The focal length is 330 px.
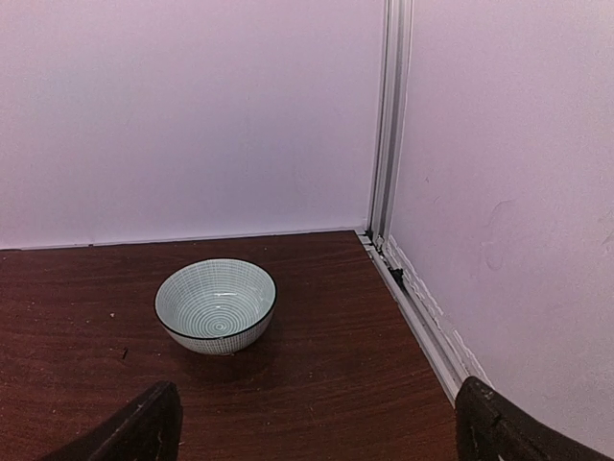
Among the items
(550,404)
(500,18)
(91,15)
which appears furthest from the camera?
(91,15)

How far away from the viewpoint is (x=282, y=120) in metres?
0.434

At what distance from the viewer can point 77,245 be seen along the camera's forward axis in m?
0.444

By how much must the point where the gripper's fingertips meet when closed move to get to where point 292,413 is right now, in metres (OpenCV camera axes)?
(-0.018, 0.097, 0.146)

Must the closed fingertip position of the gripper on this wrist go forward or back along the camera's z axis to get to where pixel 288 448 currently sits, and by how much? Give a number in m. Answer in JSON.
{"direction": "forward", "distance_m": 0.117}

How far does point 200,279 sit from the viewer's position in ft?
1.020

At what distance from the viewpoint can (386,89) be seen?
1.383 ft

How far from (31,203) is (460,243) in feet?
2.123

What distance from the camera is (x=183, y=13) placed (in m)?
0.343

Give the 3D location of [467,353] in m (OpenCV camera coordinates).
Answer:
(0.175, 0.140, 0.318)

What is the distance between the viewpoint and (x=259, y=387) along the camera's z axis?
0.259 metres

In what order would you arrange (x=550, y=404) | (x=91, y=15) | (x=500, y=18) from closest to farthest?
(x=550, y=404)
(x=500, y=18)
(x=91, y=15)

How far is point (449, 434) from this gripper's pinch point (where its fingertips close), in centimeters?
20.2

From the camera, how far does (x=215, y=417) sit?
0.228m

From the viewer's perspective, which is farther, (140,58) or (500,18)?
(140,58)

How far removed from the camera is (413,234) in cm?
43.2

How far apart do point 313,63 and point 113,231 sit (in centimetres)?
39.9

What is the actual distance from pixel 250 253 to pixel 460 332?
294mm

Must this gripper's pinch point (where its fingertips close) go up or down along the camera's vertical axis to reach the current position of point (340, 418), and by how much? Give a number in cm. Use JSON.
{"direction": "down", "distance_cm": 10.1}

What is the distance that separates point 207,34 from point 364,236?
1.241 ft

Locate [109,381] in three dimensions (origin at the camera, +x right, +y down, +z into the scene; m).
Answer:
(-0.189, 0.143, 0.240)

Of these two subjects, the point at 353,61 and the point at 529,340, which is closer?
the point at 529,340

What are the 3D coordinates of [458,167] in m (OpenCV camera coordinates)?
(0.160, -0.067, 0.327)

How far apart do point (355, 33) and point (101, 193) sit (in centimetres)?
44.4

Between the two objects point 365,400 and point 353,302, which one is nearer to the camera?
point 365,400

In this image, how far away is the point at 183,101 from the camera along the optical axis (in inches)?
15.66

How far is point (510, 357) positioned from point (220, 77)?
1.548 ft
